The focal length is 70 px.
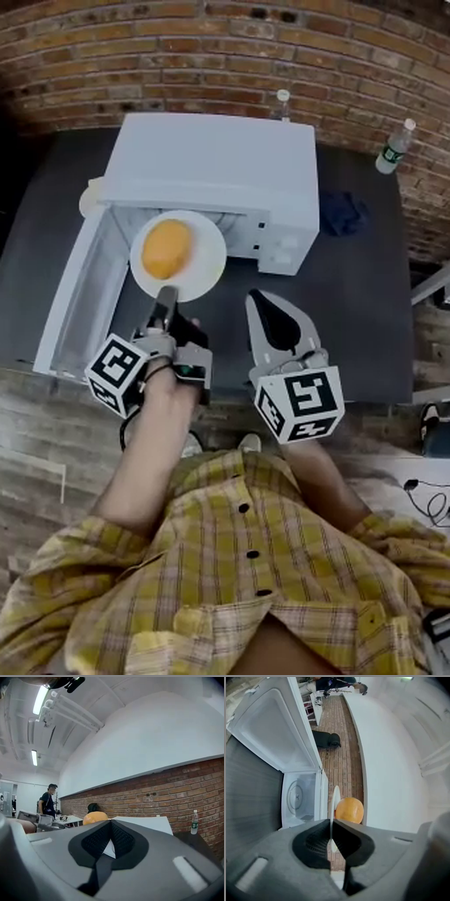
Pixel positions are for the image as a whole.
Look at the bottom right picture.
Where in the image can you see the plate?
(335, 801)

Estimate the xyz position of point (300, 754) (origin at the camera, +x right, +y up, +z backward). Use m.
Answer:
(-0.132, 0.126, -0.198)

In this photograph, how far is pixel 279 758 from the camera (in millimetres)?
201

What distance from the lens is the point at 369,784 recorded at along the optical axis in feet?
2.323

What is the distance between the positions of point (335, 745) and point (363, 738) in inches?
17.28

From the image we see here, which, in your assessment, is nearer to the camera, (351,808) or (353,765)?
(351,808)

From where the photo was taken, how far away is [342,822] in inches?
3.76

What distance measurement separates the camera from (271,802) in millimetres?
243

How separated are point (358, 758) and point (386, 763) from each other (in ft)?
1.291

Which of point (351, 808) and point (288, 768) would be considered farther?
point (288, 768)

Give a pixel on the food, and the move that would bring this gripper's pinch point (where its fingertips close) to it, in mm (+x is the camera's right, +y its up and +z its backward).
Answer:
(349, 810), offset (23, 11, -12)

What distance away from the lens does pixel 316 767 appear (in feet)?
0.953

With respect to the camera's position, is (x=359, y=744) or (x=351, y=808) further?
(x=359, y=744)

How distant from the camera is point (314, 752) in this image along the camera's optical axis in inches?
7.62

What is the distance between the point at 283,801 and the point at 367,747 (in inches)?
41.85

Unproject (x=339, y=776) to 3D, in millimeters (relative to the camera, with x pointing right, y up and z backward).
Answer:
(15, 156, -847)

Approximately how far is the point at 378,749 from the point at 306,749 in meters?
0.988

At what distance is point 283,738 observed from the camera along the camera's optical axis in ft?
0.406

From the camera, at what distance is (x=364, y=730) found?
2.688ft
